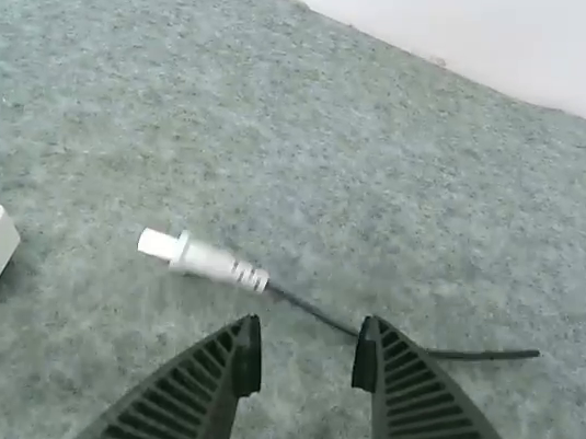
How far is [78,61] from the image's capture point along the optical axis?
262 millimetres

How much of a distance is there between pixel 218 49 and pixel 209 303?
0.175m

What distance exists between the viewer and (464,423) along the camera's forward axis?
8.8 centimetres

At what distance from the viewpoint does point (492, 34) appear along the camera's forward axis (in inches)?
14.85

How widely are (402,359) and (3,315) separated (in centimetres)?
14.3

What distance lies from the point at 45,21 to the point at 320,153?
0.168 meters

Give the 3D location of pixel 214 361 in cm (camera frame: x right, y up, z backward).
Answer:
(-1.7, -3.1, -10.8)

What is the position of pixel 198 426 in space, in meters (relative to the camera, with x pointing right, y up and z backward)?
(-0.017, -0.038, -0.089)

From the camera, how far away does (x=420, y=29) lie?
0.391 meters

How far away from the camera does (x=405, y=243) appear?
0.248m

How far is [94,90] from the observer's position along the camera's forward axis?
0.830 ft

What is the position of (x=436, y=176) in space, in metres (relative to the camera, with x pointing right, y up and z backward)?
(0.084, 0.025, -0.290)

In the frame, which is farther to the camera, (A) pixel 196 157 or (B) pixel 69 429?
(A) pixel 196 157

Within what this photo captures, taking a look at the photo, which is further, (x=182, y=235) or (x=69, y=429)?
(x=182, y=235)

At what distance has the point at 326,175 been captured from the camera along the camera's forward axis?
0.846ft

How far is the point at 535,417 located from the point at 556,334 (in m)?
0.053

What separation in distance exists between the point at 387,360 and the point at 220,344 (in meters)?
0.039

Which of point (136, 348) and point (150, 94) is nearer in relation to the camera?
point (136, 348)

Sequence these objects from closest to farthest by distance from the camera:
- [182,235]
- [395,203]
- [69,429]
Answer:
[69,429] < [182,235] < [395,203]

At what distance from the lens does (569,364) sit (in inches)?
8.90

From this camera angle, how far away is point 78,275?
191mm

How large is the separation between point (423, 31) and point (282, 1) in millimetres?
113

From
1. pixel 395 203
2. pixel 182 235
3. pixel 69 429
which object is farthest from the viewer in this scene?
pixel 395 203
